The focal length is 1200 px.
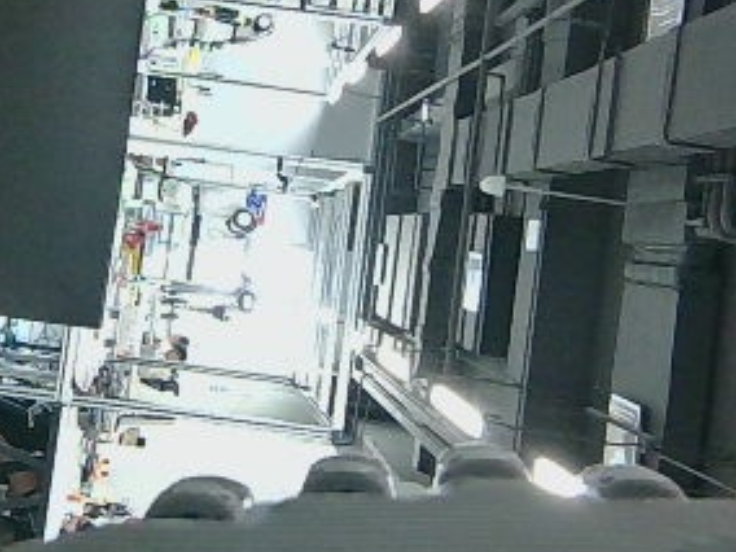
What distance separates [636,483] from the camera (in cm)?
13.8

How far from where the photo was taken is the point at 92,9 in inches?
28.10

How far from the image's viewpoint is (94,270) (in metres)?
0.735

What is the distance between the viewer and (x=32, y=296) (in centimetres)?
73.2

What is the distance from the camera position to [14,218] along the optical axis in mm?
723

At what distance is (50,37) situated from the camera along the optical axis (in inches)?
28.04

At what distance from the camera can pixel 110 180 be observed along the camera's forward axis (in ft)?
2.396

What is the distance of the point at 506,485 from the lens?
12.5cm
